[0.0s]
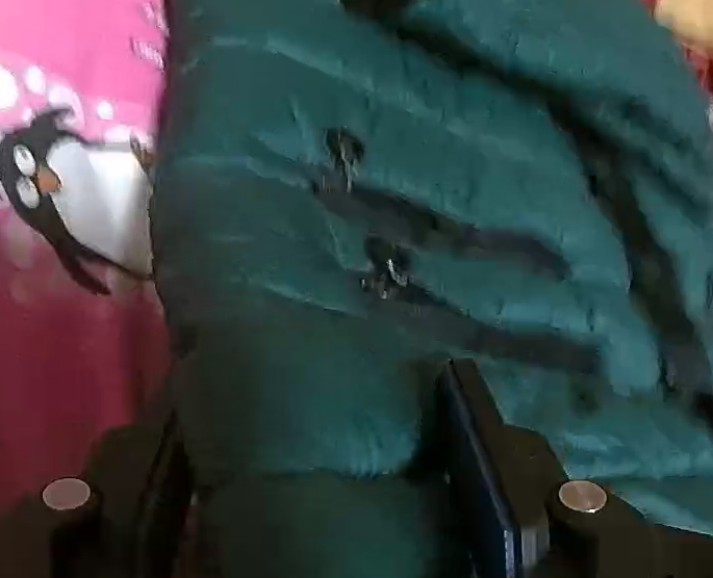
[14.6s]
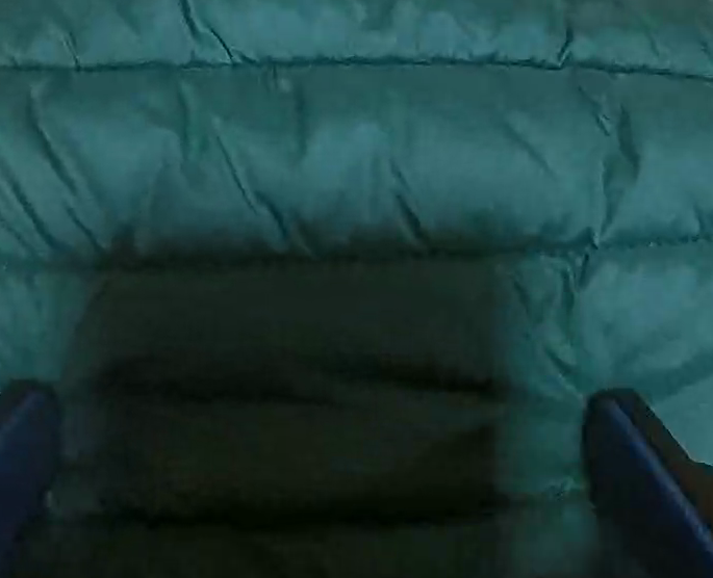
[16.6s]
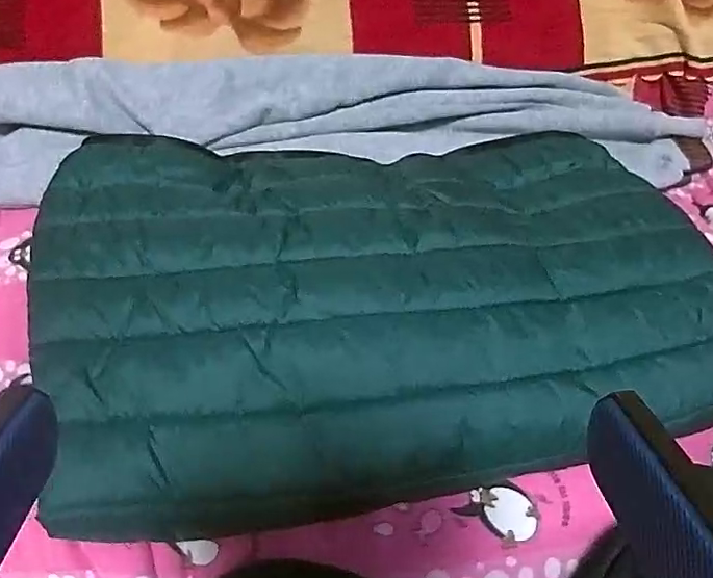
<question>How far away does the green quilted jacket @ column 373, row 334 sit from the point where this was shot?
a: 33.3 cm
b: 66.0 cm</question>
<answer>a</answer>
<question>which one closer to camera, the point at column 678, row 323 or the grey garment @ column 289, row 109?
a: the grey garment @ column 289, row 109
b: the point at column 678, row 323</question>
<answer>b</answer>
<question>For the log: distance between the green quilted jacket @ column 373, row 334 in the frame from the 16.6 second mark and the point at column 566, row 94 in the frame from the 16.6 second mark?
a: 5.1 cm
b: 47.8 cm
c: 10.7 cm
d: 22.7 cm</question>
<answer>b</answer>
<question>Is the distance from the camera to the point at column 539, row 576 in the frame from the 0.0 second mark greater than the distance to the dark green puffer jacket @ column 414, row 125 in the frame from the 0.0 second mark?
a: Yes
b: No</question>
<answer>b</answer>
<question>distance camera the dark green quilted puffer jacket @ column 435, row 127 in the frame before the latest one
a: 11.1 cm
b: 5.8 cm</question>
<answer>a</answer>
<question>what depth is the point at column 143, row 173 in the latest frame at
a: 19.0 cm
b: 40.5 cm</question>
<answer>b</answer>
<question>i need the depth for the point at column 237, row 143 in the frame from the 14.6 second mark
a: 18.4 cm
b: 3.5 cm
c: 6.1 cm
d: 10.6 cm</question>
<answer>d</answer>
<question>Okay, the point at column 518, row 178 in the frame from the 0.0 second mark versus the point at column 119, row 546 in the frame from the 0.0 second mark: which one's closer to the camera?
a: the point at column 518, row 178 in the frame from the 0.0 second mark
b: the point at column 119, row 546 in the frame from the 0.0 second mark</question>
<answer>b</answer>
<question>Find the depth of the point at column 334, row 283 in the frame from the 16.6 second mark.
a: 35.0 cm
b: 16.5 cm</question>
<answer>a</answer>
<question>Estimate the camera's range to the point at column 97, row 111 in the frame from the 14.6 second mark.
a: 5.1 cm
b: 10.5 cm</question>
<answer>b</answer>
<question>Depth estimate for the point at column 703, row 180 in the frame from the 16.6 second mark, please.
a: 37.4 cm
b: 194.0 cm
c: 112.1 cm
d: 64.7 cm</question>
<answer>d</answer>
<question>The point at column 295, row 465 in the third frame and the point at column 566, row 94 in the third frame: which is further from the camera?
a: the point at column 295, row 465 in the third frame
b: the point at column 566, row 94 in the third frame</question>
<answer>b</answer>
